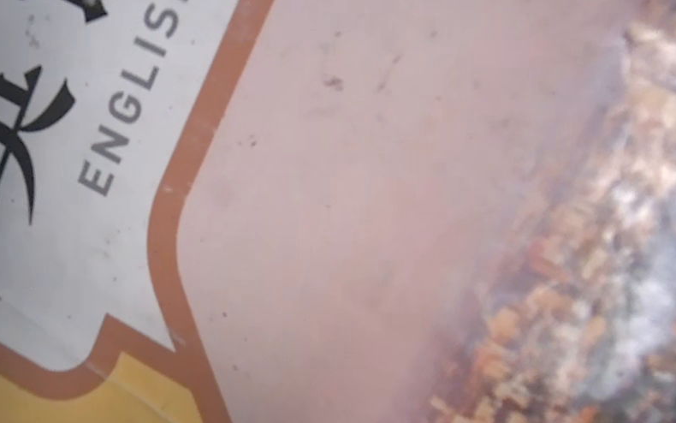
What's the distance from my viewpoint to the spot at (x=49, y=422) in centimetres? Just the number.

9.4

Please report the distance between the lens and the spot at (x=466, y=252). (Unit: centimetres) Just the number.

9.7

Where along the depth axis is the spot at (x=148, y=304), counting from the camera in centimetres? Just the number.

9.4

